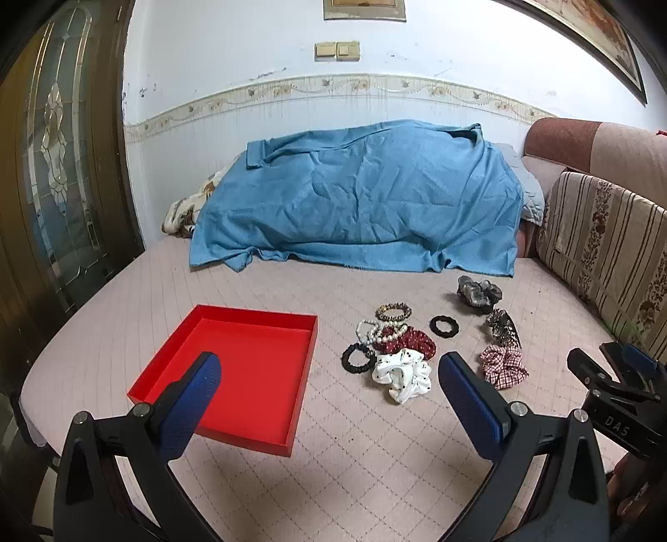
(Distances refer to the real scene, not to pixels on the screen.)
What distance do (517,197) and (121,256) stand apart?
1604 mm

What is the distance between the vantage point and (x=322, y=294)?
1.754 feet

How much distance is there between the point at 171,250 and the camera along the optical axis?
2.419 feet

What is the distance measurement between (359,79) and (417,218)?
614 millimetres

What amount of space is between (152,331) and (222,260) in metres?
0.307

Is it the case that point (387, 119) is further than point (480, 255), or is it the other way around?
point (387, 119)

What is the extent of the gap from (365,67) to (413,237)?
69.0cm

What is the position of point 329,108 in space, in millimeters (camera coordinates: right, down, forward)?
(-7, -640, 807)

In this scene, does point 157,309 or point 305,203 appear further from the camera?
point 305,203

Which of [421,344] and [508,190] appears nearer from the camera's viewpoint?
[421,344]

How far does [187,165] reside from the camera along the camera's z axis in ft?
3.088

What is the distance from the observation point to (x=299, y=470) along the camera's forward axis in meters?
0.221

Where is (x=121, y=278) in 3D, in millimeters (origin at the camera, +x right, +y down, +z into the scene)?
(-656, -4, 605)

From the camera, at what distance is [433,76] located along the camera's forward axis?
69.3 centimetres

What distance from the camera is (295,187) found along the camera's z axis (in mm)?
700

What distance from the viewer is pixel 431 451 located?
23.3 cm

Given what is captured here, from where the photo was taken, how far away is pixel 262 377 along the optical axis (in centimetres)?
34.1

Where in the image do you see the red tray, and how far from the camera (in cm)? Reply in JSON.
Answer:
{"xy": [234, 375], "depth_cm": 33.8}
